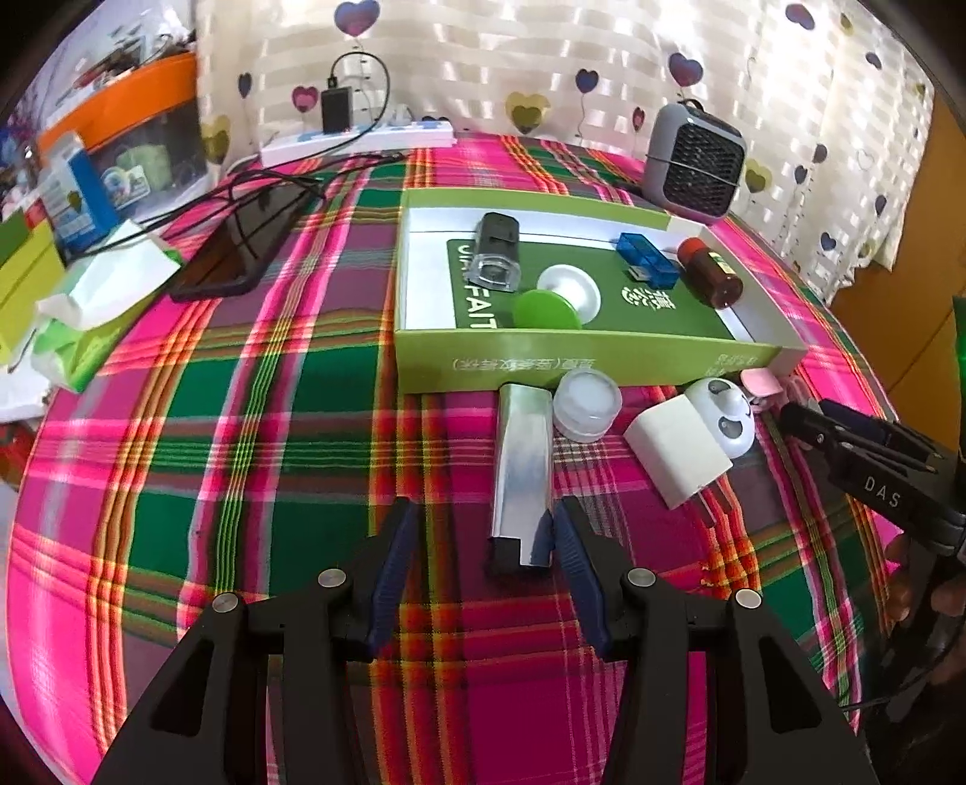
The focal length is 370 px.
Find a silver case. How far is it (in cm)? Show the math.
Position in the image: (523, 468)
Endpoints: (494, 478), (551, 479)
Apparent span = sqrt((551 - 494)^2 + (479 - 478)^2) = 57 px
Physical span ≈ 2.0 cm
Depth = focal length * physical span / apparent span = 370 * 2.0 / 57 = 13.0 cm
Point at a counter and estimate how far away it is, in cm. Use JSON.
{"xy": [254, 435], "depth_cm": 13.5}
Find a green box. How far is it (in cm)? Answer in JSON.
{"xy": [544, 363], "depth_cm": 14.6}
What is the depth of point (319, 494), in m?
0.12
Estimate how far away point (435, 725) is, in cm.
8.3
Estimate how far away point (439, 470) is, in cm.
13.6
